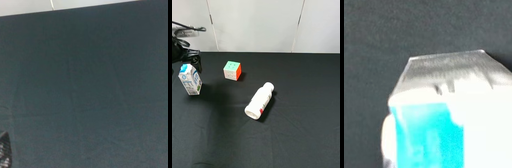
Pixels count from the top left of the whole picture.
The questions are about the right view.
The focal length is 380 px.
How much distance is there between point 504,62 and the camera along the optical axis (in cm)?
21.1

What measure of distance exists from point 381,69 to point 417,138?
0.362ft

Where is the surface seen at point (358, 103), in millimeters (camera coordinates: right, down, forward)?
(-38, 11, 211)

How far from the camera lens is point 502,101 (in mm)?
104

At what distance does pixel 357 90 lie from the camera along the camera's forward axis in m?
0.210

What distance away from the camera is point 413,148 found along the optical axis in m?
0.104

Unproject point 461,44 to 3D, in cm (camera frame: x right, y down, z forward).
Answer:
(1.8, -2.2, 20.8)

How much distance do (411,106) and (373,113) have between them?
0.371 ft

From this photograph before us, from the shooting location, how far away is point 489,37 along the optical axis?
20.8 centimetres

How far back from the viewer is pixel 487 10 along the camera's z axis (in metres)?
0.206

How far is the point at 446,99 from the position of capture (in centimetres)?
10.3

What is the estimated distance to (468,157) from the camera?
10.6 cm

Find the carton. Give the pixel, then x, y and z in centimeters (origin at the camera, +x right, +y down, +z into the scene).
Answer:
[461,157], at (0.9, 2.1, 10.5)

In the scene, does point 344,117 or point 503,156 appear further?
point 344,117

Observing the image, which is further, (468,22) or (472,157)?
(468,22)

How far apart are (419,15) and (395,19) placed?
0.043 feet
